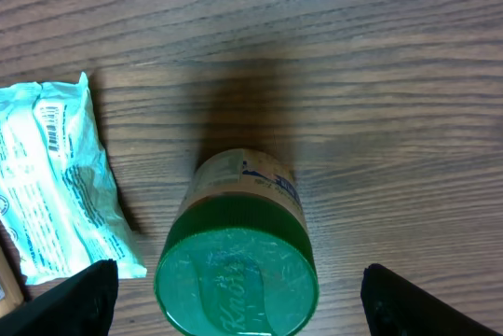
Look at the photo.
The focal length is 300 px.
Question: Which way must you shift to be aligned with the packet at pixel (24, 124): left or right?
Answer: Compared with the jaws, the packet at pixel (24, 124) is off to the left.

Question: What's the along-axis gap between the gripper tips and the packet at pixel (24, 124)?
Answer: The along-axis distance from the fingertips to the packet at pixel (24, 124) works out to 8.0 centimetres.

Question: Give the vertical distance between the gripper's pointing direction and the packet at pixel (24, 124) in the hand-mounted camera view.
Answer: The TCP, moving up or down in the tool frame to center on the packet at pixel (24, 124), needs to go 2.6 centimetres up.

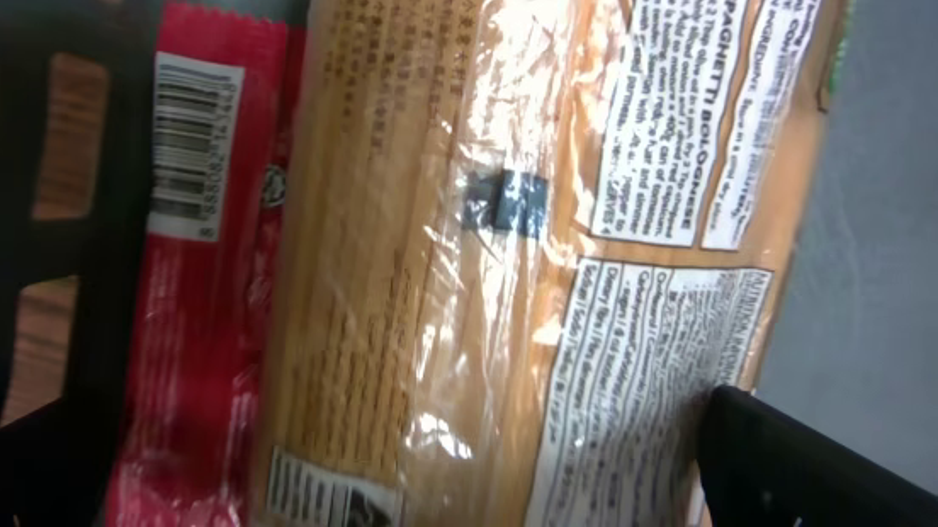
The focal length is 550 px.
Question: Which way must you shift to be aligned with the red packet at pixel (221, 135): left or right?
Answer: Compared with the jaws, the red packet at pixel (221, 135) is off to the left.

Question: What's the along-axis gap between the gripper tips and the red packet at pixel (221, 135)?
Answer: The along-axis distance from the fingertips to the red packet at pixel (221, 135) works out to 3.1 centimetres.

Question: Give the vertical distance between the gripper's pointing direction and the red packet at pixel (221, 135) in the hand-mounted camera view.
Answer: The TCP, moving up or down in the tool frame to center on the red packet at pixel (221, 135), needs to go 4.1 centimetres up.

